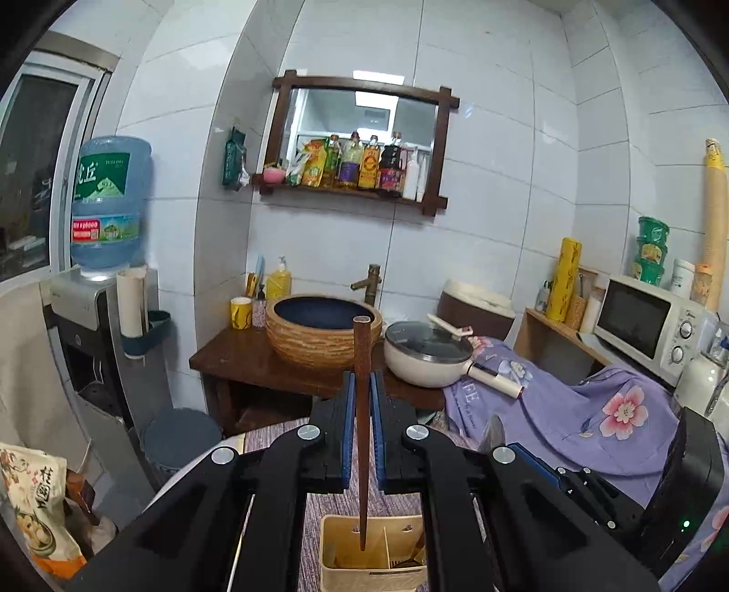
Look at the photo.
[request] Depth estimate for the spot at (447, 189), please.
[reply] It's about 1038 mm away.
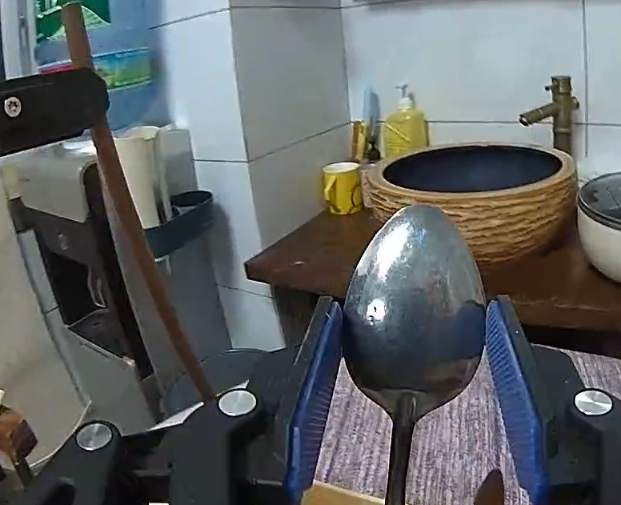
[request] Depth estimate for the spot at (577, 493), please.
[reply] It's about 62 mm away.
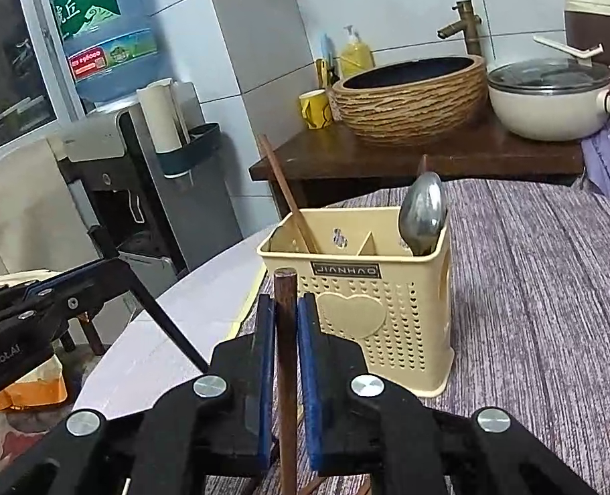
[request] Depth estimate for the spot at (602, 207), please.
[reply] It's about 476 mm away.
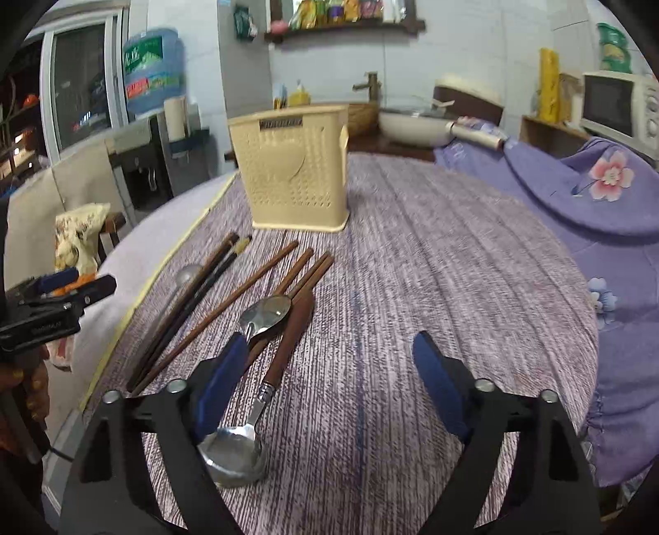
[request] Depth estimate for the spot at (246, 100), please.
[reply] It's about 939 mm away.
